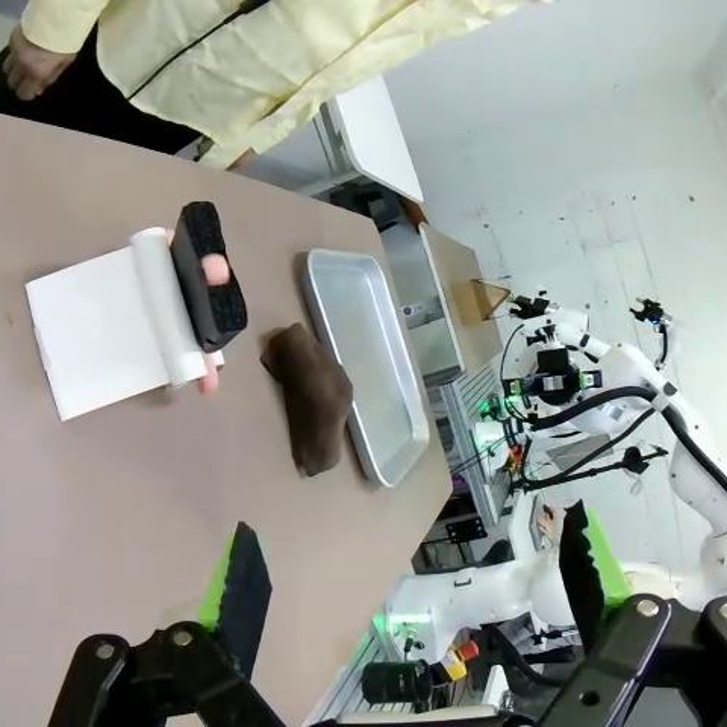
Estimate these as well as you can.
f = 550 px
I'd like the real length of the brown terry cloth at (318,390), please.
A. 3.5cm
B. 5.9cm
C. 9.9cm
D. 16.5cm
D
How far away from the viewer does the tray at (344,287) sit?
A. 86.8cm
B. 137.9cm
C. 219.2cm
A
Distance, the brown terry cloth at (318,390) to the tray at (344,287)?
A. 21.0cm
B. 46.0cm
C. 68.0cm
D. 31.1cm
D
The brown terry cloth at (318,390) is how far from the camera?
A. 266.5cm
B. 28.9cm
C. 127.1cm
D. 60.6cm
D
